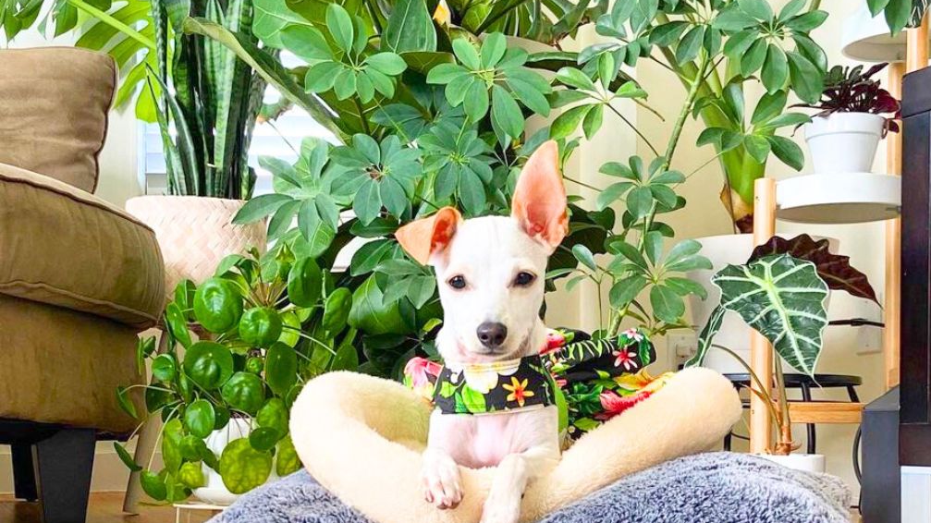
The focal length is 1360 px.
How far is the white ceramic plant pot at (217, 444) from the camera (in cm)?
189.0
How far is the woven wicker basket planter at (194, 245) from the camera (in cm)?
230.9
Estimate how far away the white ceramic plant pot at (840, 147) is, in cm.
195.1
